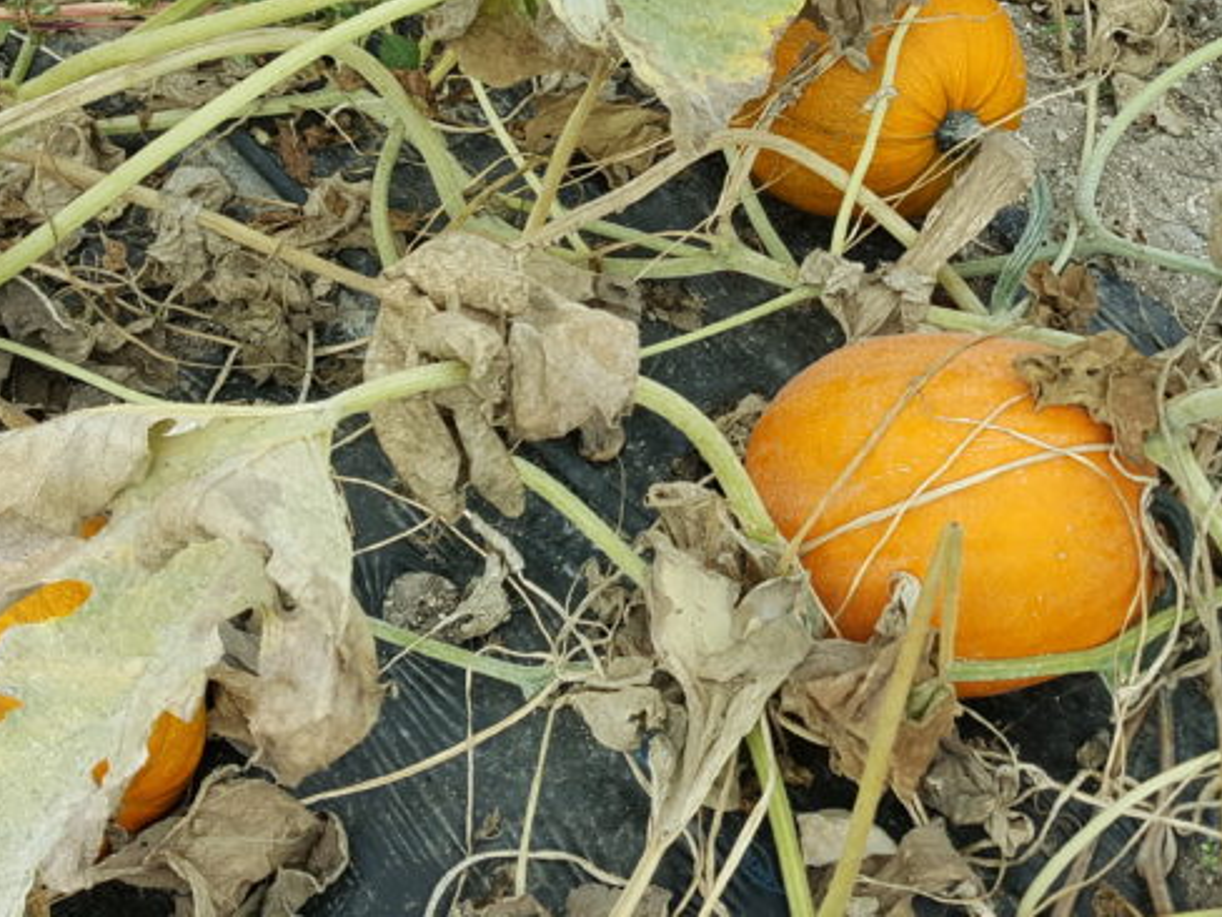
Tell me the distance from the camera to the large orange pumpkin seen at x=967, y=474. 1.84 meters
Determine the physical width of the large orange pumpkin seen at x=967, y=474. 0.26 meters
